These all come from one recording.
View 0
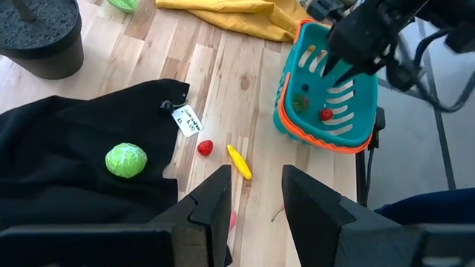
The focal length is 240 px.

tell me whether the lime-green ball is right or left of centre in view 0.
left
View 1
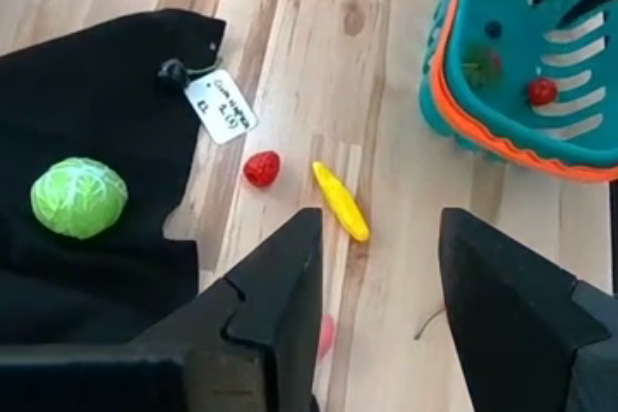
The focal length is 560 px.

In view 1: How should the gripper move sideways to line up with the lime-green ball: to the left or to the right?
left
